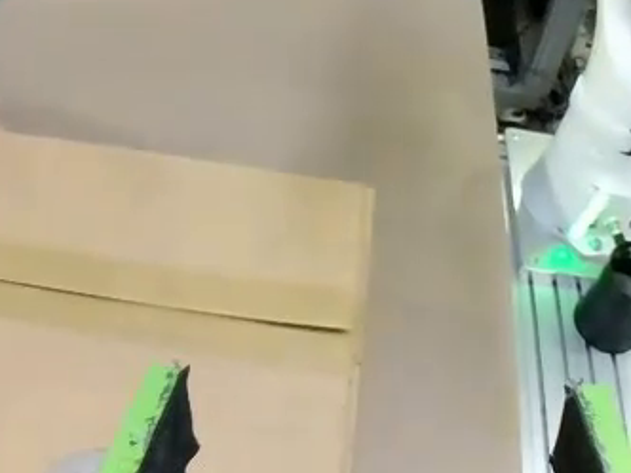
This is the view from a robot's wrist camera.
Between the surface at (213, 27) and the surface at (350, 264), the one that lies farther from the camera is the surface at (213, 27).
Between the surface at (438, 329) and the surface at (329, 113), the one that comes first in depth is the surface at (438, 329).
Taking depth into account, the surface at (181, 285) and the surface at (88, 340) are 6.5 cm apart.
